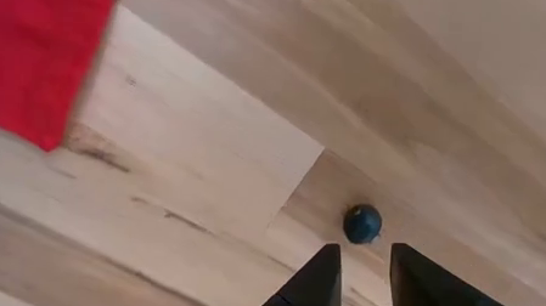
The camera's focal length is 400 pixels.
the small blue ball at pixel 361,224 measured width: 0.6 inches
